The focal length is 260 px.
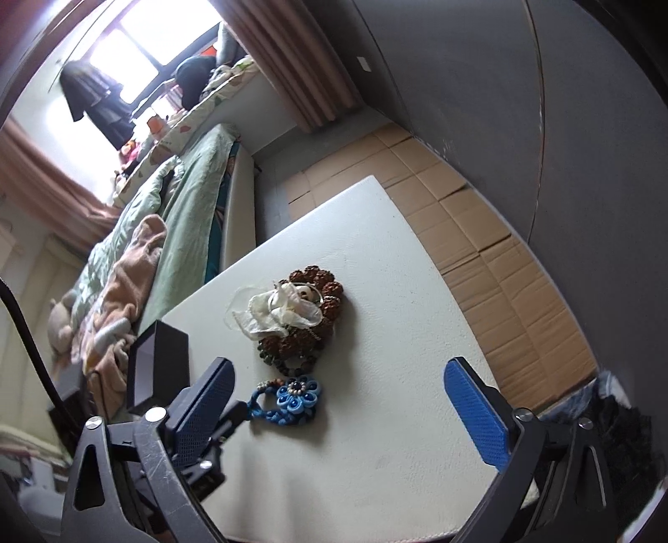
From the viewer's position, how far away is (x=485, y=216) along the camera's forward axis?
0.68 m

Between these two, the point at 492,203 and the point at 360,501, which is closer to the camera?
the point at 360,501

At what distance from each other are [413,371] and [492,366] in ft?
1.52

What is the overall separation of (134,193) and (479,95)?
6.990ft

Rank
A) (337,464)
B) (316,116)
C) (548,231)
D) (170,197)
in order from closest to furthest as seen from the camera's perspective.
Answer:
(337,464) → (548,231) → (170,197) → (316,116)

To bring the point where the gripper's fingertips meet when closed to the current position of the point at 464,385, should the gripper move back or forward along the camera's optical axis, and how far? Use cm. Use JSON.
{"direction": "back", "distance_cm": 4.3}

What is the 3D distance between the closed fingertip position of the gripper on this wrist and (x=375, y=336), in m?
0.08

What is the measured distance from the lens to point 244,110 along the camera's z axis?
1274 mm

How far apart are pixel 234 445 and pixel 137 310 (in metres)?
0.45

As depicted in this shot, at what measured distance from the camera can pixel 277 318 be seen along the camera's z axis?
8.63 inches

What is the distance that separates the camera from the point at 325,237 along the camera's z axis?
0.29 meters

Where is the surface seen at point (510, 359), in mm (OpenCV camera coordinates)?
(406, 168, 489)

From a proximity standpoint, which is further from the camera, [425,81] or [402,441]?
[425,81]

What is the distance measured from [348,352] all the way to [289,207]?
1.08 meters

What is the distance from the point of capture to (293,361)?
23.2cm

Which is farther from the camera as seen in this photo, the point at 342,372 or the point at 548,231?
the point at 548,231

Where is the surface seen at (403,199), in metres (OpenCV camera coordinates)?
(0.235, -0.315, 0.867)

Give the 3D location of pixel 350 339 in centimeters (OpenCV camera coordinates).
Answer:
(1.1, 4.5, 21.7)

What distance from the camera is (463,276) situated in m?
0.64

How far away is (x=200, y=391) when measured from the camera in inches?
3.09

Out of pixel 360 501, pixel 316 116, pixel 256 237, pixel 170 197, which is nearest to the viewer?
pixel 360 501

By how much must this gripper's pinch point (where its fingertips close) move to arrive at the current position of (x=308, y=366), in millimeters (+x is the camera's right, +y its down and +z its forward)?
(-27, 34, 91)

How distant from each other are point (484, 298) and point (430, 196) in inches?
16.45

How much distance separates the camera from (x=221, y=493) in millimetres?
192

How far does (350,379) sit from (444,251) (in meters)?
0.61

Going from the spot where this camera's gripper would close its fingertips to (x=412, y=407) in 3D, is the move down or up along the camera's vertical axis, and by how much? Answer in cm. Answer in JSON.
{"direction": "down", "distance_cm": 5.0}

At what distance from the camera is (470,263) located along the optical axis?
2.112 feet
